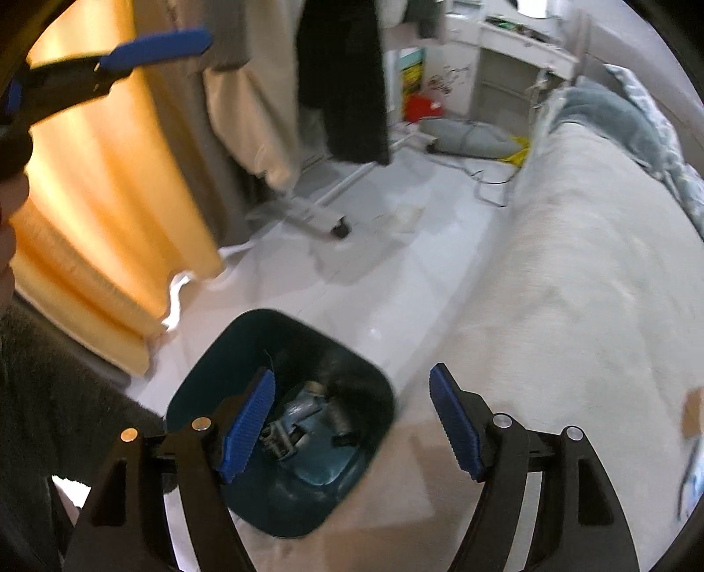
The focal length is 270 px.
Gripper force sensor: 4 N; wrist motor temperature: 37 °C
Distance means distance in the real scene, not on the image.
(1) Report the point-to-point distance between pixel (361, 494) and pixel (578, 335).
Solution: 184 millimeters
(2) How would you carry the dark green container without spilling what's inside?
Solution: Grip its rim and keep it level
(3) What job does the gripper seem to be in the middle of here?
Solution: Moving small items into or out of a bin
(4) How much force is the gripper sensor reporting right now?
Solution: The gripper force sensor is reporting 4 N.
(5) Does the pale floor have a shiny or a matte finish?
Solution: Shiny
